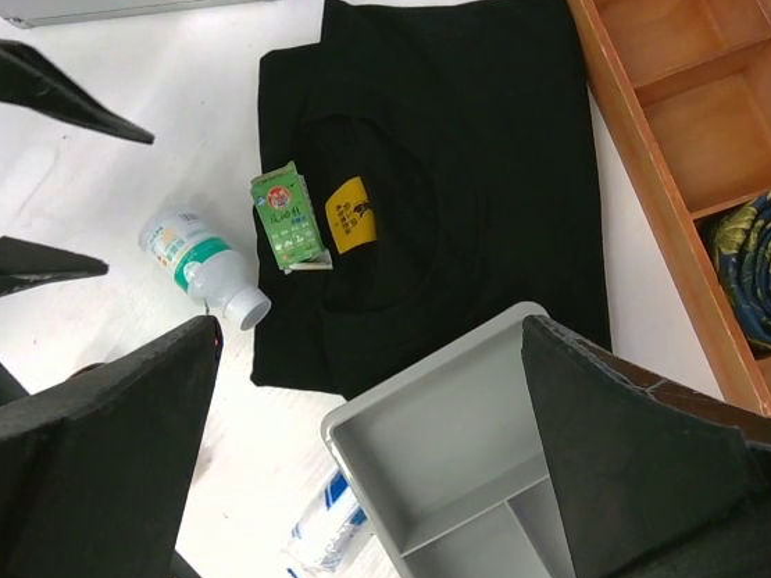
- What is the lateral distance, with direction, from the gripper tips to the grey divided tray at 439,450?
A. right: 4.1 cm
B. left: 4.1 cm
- A.
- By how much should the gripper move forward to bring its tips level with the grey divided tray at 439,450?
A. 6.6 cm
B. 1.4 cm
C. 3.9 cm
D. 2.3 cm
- C.
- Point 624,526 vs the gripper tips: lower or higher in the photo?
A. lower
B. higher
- A.
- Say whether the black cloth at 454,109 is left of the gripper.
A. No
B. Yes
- A.
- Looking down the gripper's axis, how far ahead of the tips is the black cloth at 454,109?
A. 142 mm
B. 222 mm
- B.
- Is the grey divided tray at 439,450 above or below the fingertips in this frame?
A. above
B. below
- B.
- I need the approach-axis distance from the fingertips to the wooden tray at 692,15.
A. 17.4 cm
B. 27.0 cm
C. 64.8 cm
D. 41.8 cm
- B.
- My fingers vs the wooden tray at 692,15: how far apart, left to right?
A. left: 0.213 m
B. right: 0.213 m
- B.
